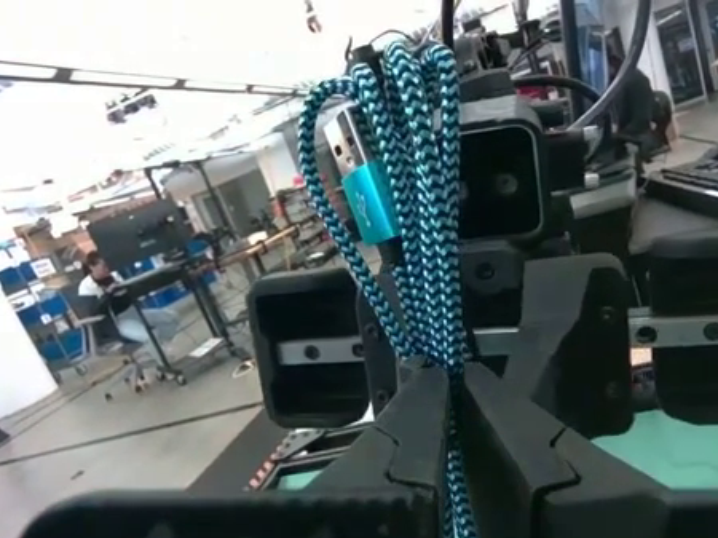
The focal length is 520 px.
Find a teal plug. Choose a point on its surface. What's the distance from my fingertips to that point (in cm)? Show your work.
Where the fingertips would meet: pixel (454, 382), depth ~ 11.0 cm
Teal plug: pixel (367, 190), depth ~ 10.5 cm
Forward = object depth - fingertip depth = 10.5 - 11.0 = -0.5 cm
Right of the fingertips ~ -1.8 cm
Down from the fingertips ~ -4.0 cm
Total distance = sqrt(forward**2 + right**2 + down**2) = sqrt((-0.5)**2 + (-1.8)**2 + (-4.0)**2) = 4.4 cm
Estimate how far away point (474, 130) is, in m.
0.177
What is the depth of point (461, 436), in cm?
9.3
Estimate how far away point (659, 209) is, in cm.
95.7
